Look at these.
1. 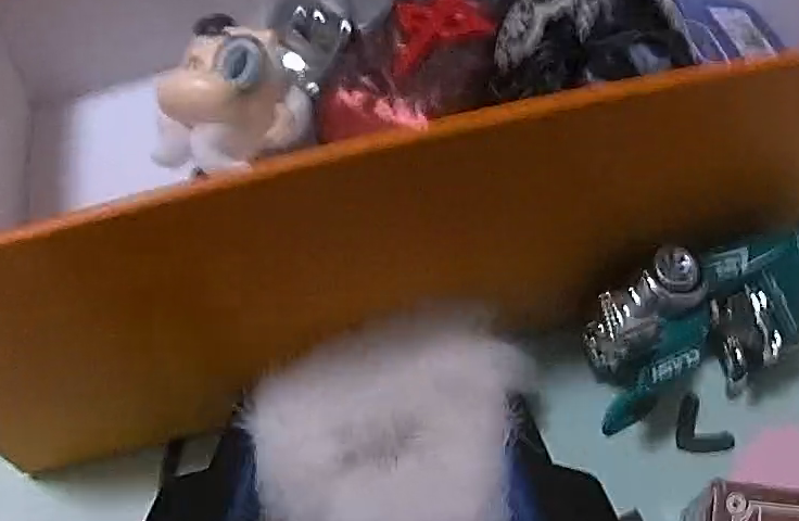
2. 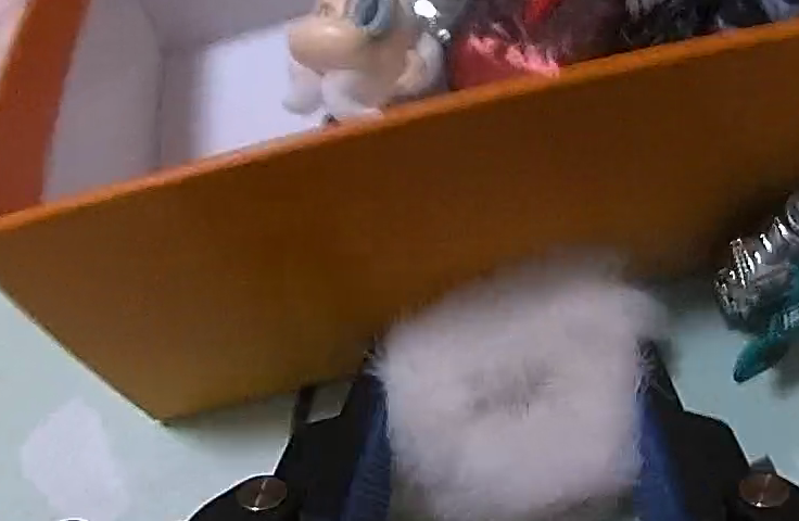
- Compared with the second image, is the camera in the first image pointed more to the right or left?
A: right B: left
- A
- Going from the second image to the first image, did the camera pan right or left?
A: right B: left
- A
